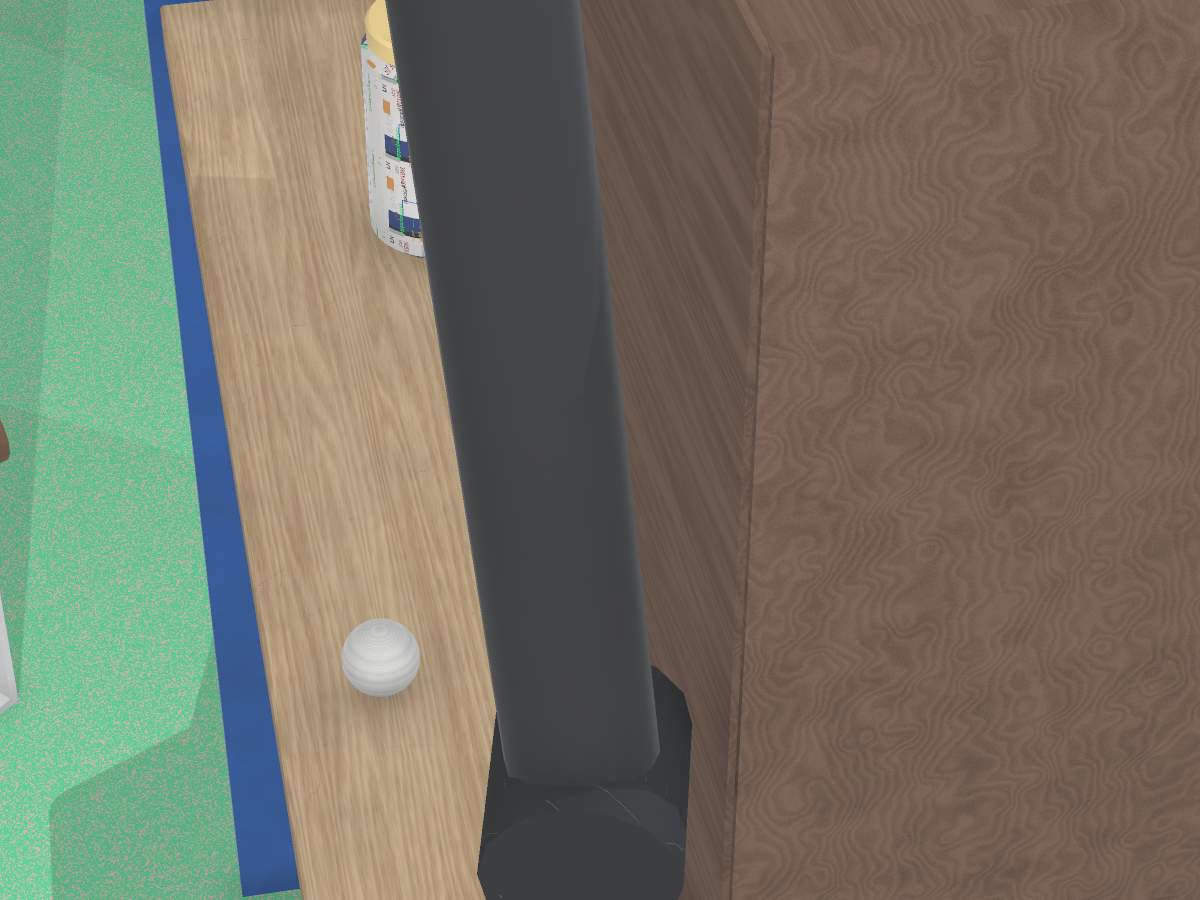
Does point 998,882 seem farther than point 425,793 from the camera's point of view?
No

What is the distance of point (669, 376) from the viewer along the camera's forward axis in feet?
4.25

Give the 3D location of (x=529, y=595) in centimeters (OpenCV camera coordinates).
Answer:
(-2.7, 5.5, 115.7)

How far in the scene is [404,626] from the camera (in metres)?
1.56

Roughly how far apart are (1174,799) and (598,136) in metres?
0.40

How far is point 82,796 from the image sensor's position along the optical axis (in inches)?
107.45

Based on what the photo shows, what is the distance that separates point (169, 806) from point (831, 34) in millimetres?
1771

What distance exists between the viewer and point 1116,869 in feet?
4.64

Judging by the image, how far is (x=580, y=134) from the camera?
1.04m

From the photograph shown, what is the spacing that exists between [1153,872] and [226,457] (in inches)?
41.74

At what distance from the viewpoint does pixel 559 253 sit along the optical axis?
1.06 m

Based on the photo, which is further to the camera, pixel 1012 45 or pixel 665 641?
pixel 665 641

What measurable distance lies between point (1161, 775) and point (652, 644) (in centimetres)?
24.0

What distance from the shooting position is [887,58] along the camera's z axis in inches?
42.33

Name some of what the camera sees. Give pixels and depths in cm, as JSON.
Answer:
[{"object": "ball", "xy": [380, 657], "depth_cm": 153.9}]

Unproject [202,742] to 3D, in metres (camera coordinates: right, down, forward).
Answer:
(-0.361, 0.265, 2.779)

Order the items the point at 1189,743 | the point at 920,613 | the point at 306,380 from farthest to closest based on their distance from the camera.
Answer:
the point at 306,380 > the point at 1189,743 > the point at 920,613

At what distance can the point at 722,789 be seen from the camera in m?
1.32
